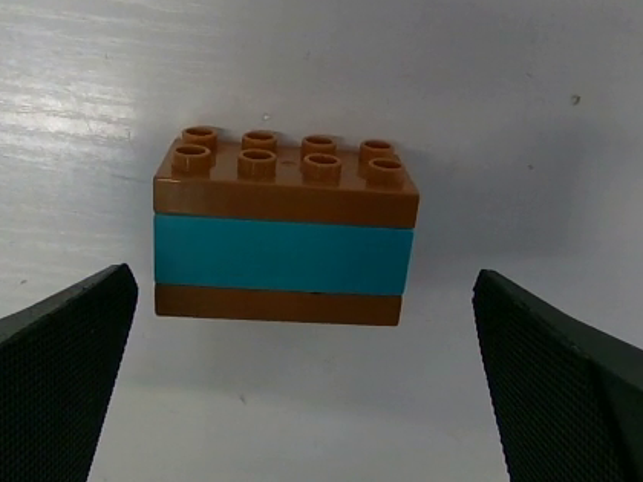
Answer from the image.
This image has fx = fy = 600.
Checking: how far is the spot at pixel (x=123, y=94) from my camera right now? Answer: 15.9 cm.
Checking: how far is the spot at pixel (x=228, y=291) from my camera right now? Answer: 15.1 cm.
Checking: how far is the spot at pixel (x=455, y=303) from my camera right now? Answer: 19.3 cm.
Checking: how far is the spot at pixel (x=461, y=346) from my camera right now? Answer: 20.1 cm.
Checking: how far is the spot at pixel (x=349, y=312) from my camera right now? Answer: 15.6 cm.
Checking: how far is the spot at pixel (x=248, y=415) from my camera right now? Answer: 21.0 cm.
